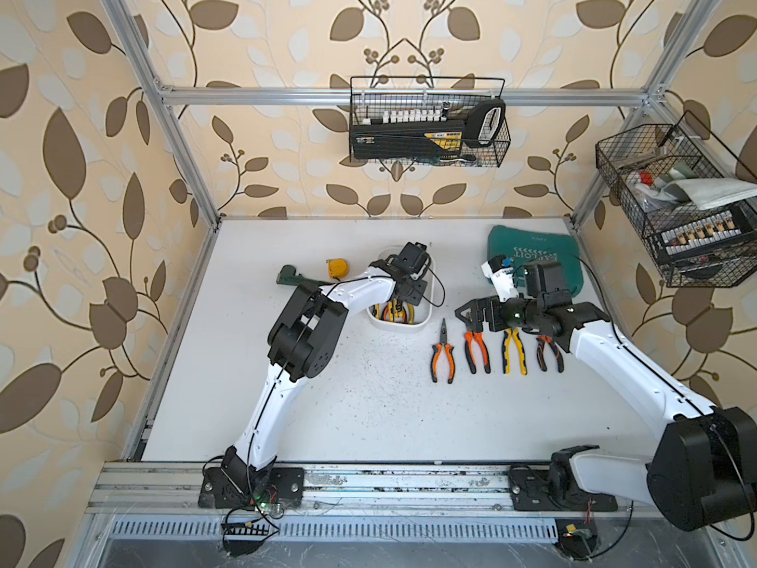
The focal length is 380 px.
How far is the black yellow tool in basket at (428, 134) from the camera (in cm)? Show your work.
Real size ~ 11.2 cm
Endpoints: (425, 108), (431, 160)
Size in the image = sqrt((431 - 425)**2 + (160 - 108)**2) = 52 px
Depth = focal length * real size / size in the image = 380 * 11.2 / 52 = 81.8 cm
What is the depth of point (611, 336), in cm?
55.4
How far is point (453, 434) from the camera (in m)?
0.837
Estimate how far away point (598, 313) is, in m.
0.603
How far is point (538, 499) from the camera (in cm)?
73.7
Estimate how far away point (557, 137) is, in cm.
104.1
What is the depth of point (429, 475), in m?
0.782
